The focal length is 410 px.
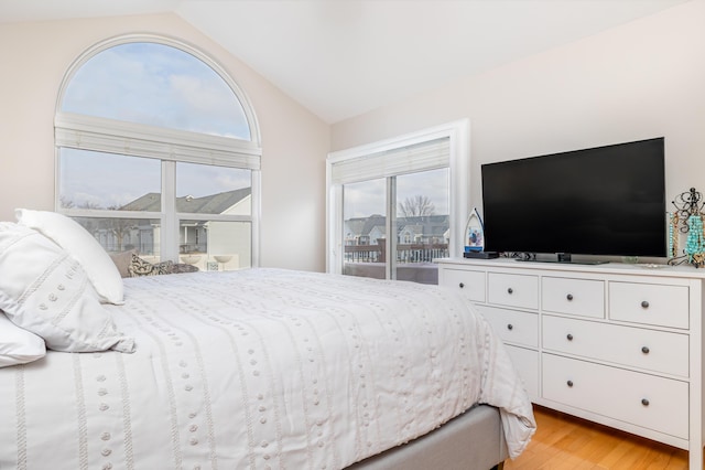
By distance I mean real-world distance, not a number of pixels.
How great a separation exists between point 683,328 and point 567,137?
1421 mm

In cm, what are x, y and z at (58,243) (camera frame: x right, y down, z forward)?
(-110, 3, 152)

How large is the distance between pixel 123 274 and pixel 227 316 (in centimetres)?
232

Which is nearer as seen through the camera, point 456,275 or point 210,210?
point 456,275

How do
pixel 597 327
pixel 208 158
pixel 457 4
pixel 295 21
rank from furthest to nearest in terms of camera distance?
pixel 208 158 → pixel 295 21 → pixel 457 4 → pixel 597 327

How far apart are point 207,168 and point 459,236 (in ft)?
8.21

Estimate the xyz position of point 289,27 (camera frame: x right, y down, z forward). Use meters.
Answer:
(-0.53, -1.75, 3.43)

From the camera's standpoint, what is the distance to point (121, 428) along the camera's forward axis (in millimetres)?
784

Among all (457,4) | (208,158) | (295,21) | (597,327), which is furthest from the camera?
(208,158)

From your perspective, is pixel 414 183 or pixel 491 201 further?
pixel 414 183

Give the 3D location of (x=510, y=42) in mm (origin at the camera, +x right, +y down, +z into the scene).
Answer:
(1125, -1368, 2891)

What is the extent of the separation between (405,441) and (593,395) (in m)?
1.45

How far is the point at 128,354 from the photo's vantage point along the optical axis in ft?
2.88

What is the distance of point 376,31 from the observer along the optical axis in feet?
10.6

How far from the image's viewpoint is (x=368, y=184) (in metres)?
4.36

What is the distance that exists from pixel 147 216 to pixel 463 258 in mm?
2737

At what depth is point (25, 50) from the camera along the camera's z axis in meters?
3.02

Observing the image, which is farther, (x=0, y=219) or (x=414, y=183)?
(x=414, y=183)

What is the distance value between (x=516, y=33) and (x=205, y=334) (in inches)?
112

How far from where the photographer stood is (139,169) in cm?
361

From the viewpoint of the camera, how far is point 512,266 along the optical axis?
2.51 meters

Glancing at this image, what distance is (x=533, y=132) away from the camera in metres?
2.96

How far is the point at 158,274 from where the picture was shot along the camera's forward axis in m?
3.22
